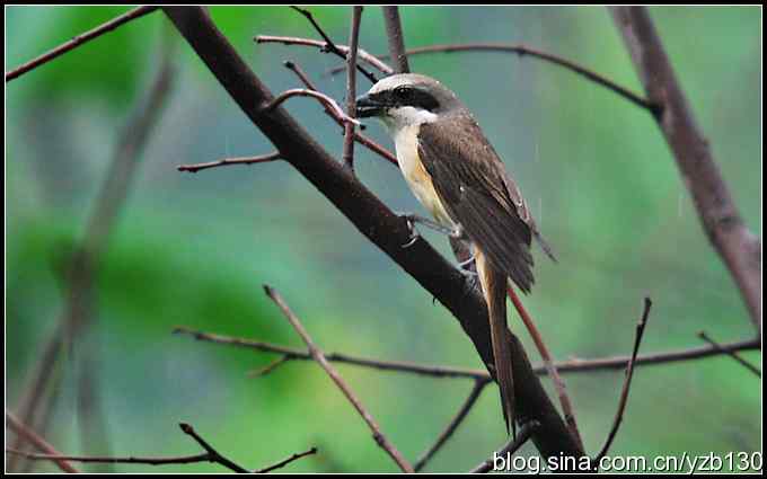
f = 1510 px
(1) Please verify whether the lens is less than 950 millimetres from the diagonal branch at (371,220).
Solution: yes
(2) Please verify whether the lens is less than 400 millimetres from the thin twig at (475,372).
Solution: no
(3) Please verify whether the lens is less than 1000 millimetres from the bird perched on branch at (461,195).
Solution: yes
(4) Please verify whether the lens is less than 500 millimetres from pixel (199,313).
Solution: no
(5) Please verify whether the lens is less than 570 millimetres from pixel (129,72).
Solution: no
(6) Please verify whether the lens is less than 620 millimetres from pixel (566,285).
Solution: no
